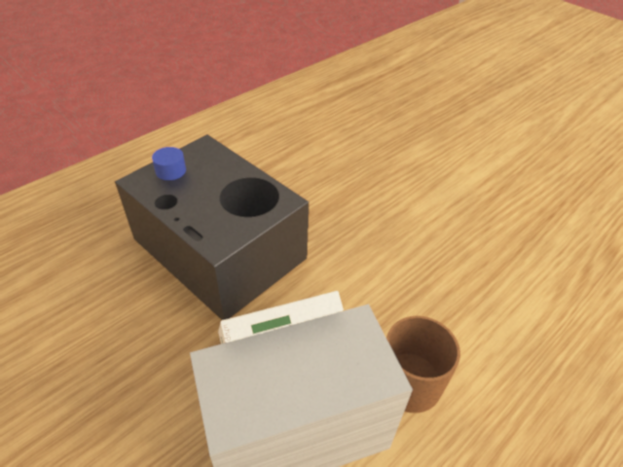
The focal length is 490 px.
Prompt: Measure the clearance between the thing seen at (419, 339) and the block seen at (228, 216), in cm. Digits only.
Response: 11.4

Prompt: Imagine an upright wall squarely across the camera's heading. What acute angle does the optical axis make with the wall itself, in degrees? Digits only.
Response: 44

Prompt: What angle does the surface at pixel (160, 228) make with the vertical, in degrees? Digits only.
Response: 1

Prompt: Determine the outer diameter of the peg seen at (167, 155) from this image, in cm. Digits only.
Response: 2.5

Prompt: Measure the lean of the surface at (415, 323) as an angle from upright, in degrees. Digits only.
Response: 1

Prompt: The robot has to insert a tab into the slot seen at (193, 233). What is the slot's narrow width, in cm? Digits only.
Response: 0.7

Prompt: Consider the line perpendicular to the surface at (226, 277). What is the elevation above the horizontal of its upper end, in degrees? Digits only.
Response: 0

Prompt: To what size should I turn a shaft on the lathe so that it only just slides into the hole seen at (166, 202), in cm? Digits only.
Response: 1.8

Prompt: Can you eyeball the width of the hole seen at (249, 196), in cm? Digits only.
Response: 4.8

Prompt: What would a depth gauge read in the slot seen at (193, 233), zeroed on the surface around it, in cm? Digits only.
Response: 0.4

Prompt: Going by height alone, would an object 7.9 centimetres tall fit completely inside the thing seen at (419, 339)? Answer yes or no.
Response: No.

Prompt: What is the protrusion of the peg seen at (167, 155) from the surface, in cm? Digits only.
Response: 1.6

